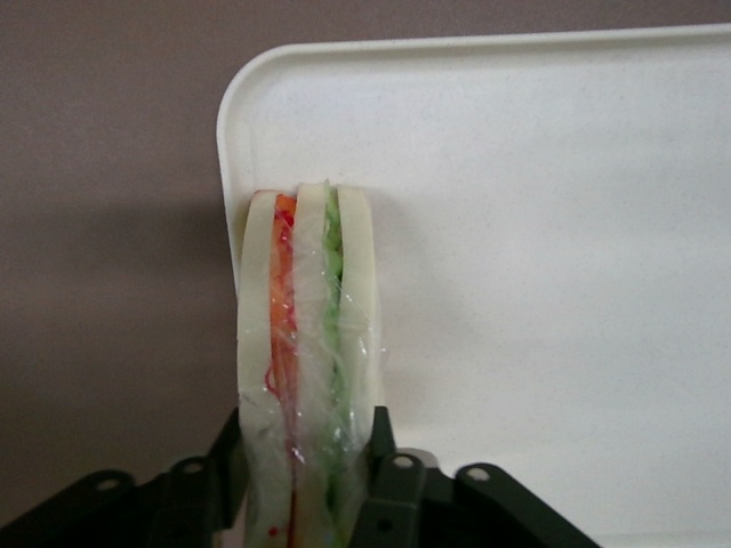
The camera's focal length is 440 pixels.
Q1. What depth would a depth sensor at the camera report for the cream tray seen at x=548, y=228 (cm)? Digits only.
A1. 19.9

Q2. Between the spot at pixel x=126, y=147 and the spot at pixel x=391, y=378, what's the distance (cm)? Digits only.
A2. 15.9

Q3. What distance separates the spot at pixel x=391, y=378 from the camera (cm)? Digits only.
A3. 21.6

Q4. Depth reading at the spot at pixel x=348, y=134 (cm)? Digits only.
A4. 18.8

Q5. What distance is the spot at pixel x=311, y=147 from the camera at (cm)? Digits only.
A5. 18.9

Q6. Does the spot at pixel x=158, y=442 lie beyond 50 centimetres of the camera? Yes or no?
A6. No

